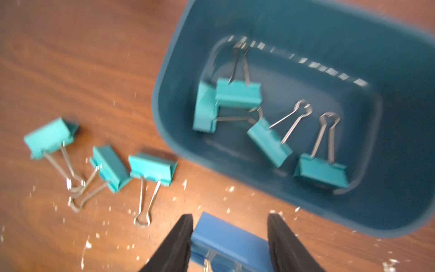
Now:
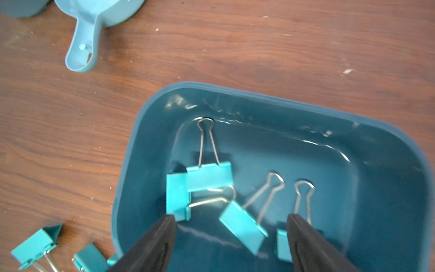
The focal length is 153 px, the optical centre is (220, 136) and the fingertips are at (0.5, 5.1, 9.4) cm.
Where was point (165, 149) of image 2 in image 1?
[201, 59]
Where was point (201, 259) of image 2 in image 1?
[224, 165]
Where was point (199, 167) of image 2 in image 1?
[229, 83]
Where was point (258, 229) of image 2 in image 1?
[283, 148]
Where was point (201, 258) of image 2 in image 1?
[224, 165]
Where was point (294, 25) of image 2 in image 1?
out of view
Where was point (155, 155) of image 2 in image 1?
[191, 62]
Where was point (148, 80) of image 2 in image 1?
out of view
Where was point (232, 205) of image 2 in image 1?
[261, 121]
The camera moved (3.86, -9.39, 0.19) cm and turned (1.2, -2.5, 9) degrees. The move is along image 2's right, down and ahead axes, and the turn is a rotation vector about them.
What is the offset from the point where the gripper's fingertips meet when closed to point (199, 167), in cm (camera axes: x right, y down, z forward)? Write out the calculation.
Same point in image 1: (229, 83)
Lens distortion: small
Without the rotation = (229, 83) rotated by (-1.2, 2.5, -9) degrees = (227, 85)
Disparity in y = 85 - 167 = -82 px
Pixels from centre = 85 - 136 = -51 px
Depth = (focal length * move down - pixels from centre * move ahead) / disparity = (153 * (-9.39) - (-51) * 0.19) / (-82) = (-1436.67 - (-9.69)) / (-82) = -1426.98 / (-82) = 17.4 cm
Right of the camera: about -2.4 cm
Down from the camera: about 3.3 cm
Offset = (right, down, depth) - fingertips = (-2.4, 3.3, 17.4) - (0.5, 5.1, 9.4) = (-2.9, -1.8, 8.0) cm
Between the fingers? no
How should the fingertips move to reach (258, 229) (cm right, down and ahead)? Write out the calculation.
Same point in image 1: (283, 148)
Lens distortion: small
Without the rotation = (283, 148) rotated by (-1.2, 2.5, -9) degrees = (292, 141)
Disparity in y = 141 - 229 = -88 px
Pixels from centre = 141 - 136 = 5 px
Depth = (focal length * move down - pixels from centre * move ahead) / disparity = (153 * (-9.39) - 5 * 0.19) / (-88) = (-1436.67 - 0.95) / (-88) = -1437.62 / (-88) = 16.3 cm
Right of the camera: about 4.1 cm
Down from the camera: about 9.2 cm
Offset = (right, down, depth) - fingertips = (4.1, 9.2, 16.3) - (0.5, 5.1, 9.4) = (3.6, 4.1, 6.9) cm
Between the fingers? no
